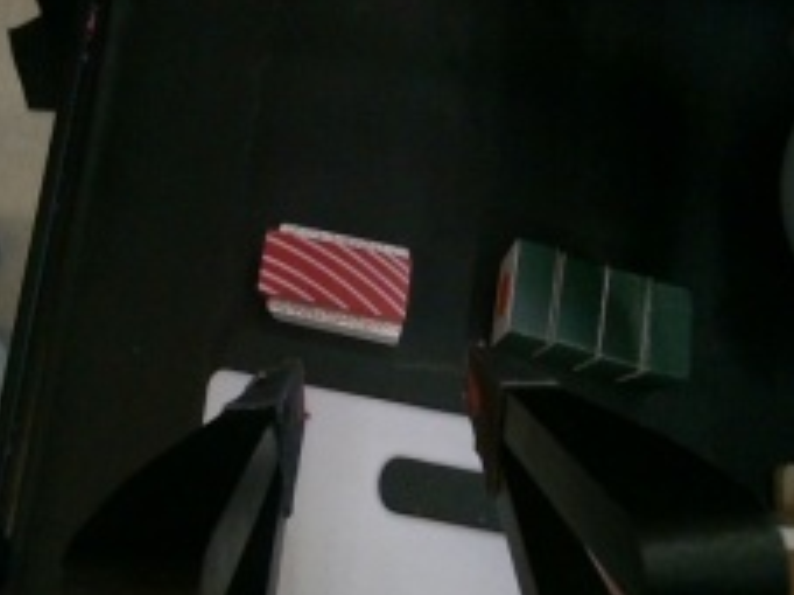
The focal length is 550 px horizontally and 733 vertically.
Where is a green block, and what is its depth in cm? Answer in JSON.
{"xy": [592, 313], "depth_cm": 27.1}
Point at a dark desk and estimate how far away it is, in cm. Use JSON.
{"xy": [159, 253], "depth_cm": 31.4}
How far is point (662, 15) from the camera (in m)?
0.346
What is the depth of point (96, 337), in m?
0.305
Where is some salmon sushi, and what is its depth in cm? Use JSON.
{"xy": [341, 278], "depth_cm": 28.3}
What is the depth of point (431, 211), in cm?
32.0
